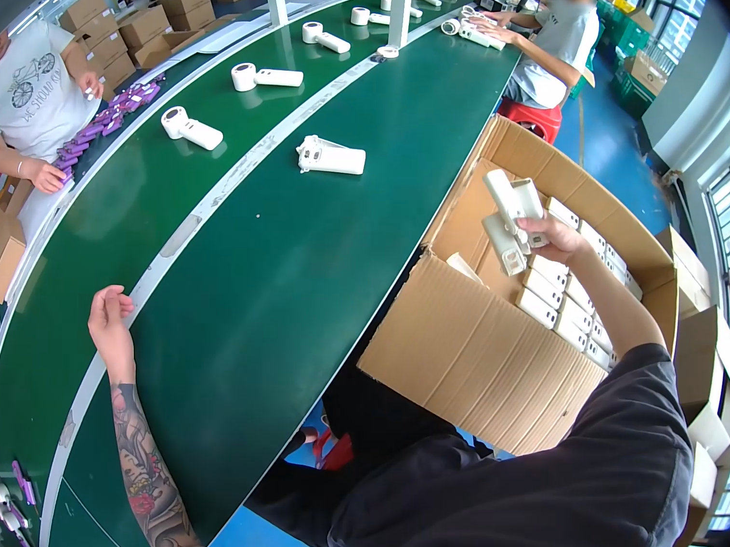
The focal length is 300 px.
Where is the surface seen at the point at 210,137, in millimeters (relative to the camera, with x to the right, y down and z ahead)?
(-294, -267, 471)

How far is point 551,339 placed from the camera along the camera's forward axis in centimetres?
38.1

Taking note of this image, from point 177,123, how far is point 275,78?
0.785 feet

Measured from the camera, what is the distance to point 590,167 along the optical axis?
154.5 cm

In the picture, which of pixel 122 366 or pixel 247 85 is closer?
pixel 122 366

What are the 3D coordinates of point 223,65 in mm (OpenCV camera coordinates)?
(-403, -621, 639)

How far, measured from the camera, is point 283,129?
0.494 meters

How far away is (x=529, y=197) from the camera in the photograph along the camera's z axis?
41.5 centimetres

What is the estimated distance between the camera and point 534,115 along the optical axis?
1076 millimetres

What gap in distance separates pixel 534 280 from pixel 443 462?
1.286 feet

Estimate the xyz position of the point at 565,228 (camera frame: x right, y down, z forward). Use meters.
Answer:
(0.310, -0.071, 0.376)

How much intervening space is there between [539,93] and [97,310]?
1.553 metres

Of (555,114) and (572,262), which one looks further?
(555,114)

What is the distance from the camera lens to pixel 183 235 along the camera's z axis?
1.337 ft

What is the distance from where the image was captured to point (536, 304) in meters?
0.525

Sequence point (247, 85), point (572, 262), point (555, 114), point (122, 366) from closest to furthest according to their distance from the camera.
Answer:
point (122, 366), point (572, 262), point (247, 85), point (555, 114)

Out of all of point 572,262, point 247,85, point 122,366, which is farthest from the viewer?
point 247,85

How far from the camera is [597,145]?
1692mm

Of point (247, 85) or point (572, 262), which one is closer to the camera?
point (572, 262)

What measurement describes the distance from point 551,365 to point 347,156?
461 millimetres

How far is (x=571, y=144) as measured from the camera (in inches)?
62.22

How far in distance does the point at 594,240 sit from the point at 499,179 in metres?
0.416

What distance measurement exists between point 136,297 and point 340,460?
1.648 ft
